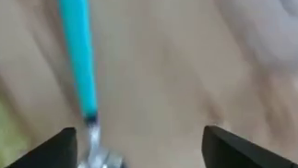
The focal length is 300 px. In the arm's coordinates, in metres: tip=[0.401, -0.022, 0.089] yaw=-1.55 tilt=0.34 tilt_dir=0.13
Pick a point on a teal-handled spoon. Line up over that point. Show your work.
Teal-handled spoon: pixel (86, 113)
Going straight down, the gripper lands at: (139, 117)
Offset right in the image: about -0.034 m
Offset up in the image: about 0.004 m
Image right, in the arm's axes = (cos(yaw), sin(yaw)) = (cos(-1.55), sin(-1.55)) = (0.021, -1.000)
Image up, in the arm's axes = (-sin(yaw), cos(yaw)) = (1.000, 0.021)
Move = offset right * image right + offset up * image up = -0.034 * (0.021, -1.000) + 0.004 * (1.000, 0.021) = (0.003, 0.034) m
New position = tip + move = (0.401, -0.022) + (0.003, 0.034) = (0.404, 0.012) m
Distance to move = sqrt(0.003^2 + 0.034^2) = 0.034 m
Lined up to begin with (within 0.02 m)? 0.034 >= 0.02, so no
